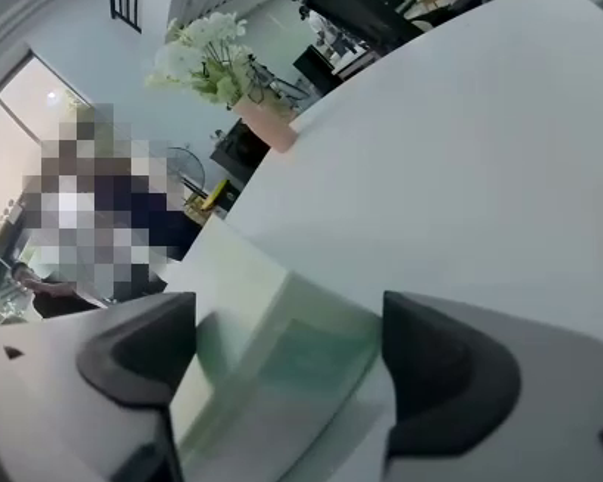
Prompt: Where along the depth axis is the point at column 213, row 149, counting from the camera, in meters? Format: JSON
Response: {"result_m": 2.831}

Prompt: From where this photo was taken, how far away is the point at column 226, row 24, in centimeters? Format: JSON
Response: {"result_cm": 21.2}

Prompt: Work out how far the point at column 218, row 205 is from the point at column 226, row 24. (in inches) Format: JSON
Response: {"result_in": 92.8}

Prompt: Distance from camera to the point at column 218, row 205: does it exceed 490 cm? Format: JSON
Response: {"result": false}

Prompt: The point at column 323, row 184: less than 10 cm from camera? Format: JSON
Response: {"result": false}

